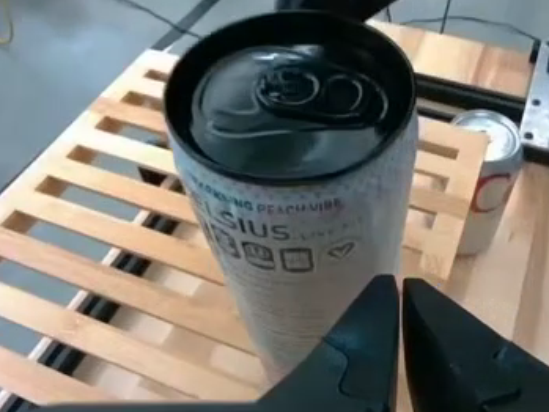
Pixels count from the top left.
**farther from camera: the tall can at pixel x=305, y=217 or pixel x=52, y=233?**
pixel x=52, y=233

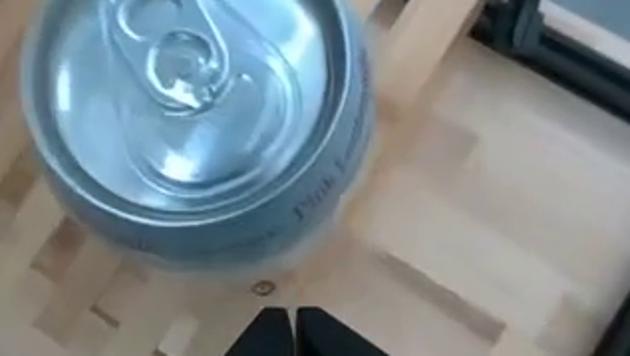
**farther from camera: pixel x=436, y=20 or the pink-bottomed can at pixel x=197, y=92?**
pixel x=436, y=20

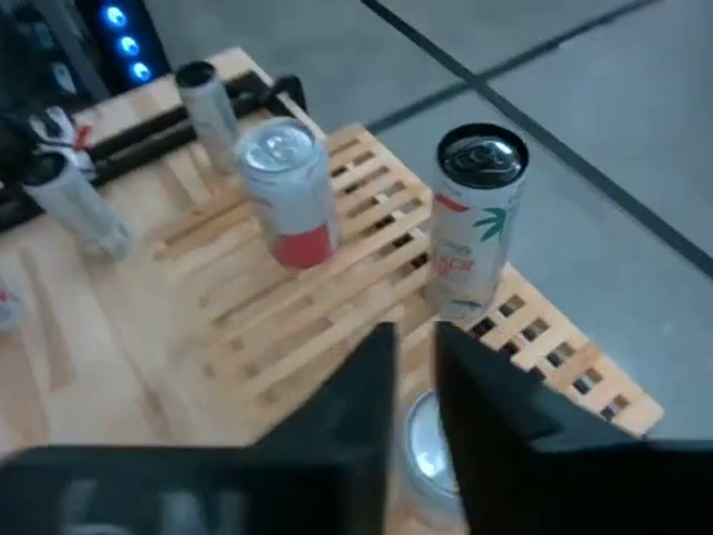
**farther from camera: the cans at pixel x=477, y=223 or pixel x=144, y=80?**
pixel x=144, y=80

